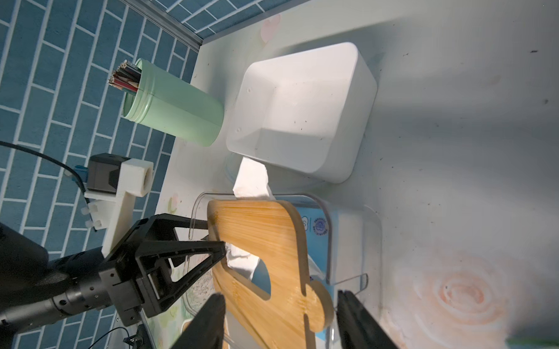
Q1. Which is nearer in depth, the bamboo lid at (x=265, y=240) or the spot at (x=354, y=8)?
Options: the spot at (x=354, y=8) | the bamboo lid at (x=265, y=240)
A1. the bamboo lid at (x=265, y=240)

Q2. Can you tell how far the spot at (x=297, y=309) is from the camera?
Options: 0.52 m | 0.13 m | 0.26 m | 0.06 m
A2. 0.13 m

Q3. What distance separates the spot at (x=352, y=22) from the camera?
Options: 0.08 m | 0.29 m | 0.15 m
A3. 0.29 m

